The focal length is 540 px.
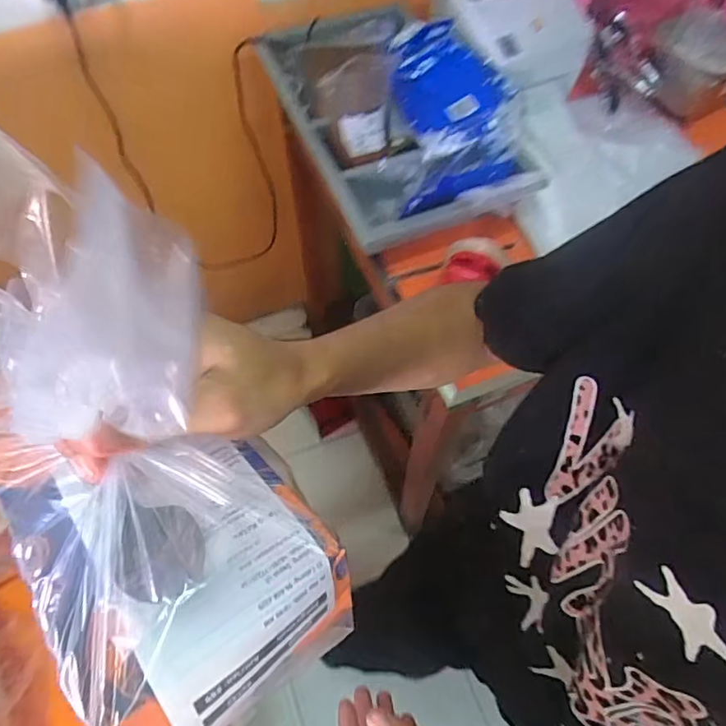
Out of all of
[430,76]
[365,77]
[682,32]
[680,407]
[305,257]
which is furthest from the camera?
[305,257]

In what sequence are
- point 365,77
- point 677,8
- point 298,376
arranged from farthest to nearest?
point 677,8 > point 365,77 > point 298,376

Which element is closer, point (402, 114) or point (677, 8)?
point (402, 114)

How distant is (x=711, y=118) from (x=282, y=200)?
3.112ft

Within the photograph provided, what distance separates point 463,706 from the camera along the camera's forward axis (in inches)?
50.62

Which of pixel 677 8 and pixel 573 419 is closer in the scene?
pixel 573 419

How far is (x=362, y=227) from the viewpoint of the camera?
0.79 m

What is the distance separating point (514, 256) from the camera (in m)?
0.80

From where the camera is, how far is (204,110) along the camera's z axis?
1124 millimetres

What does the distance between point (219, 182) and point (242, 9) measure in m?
0.49

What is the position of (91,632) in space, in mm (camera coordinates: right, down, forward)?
(-104, 103, 204)

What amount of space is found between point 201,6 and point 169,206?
549mm

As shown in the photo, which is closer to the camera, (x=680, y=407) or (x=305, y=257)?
(x=680, y=407)

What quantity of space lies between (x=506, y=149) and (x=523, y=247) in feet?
0.46

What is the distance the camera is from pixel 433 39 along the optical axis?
818 mm

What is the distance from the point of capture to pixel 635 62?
920 mm

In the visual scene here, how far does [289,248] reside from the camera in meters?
1.60

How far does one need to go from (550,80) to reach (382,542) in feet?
3.78

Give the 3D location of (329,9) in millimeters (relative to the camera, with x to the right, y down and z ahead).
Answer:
(-60, -622, 952)

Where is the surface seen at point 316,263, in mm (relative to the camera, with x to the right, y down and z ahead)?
(-150, -313, 1705)

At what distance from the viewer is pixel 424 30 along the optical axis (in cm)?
81.8

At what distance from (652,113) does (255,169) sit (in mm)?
844

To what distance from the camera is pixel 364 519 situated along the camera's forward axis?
1.49m
